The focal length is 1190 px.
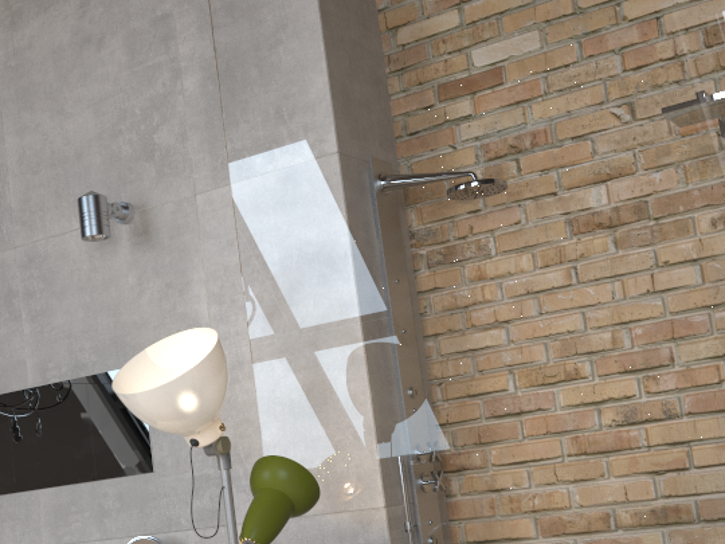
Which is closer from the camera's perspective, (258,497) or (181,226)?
(258,497)

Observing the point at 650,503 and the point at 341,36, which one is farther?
the point at 341,36

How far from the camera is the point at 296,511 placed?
9.36 ft

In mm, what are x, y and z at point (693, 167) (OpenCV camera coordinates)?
(717, -225, 2625)

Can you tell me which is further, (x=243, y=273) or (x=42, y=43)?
(x=42, y=43)

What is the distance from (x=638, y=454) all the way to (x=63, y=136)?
8.67 feet

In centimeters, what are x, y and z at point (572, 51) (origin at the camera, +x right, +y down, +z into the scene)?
(48, -50, 279)

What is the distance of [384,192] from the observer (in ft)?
9.84

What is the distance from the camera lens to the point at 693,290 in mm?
2598

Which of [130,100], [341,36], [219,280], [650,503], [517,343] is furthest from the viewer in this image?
[130,100]

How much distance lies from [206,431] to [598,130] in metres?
1.12

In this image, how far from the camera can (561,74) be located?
2.80 m

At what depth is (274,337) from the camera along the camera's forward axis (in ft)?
10.2

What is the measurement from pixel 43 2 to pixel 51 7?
0.16ft

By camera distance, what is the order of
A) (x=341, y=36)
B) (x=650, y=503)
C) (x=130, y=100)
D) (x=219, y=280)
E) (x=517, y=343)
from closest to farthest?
(x=650, y=503) → (x=517, y=343) → (x=341, y=36) → (x=219, y=280) → (x=130, y=100)

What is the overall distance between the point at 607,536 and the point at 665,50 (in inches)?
42.7

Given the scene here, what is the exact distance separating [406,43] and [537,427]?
101 centimetres

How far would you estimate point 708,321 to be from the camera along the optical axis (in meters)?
2.58

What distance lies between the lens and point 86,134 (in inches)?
172

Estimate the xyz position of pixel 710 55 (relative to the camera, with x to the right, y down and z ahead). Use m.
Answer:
(0.75, -0.46, 2.63)

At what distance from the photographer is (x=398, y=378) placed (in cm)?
293

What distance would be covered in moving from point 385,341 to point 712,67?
985 millimetres

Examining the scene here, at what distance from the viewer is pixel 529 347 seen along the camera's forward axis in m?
2.77
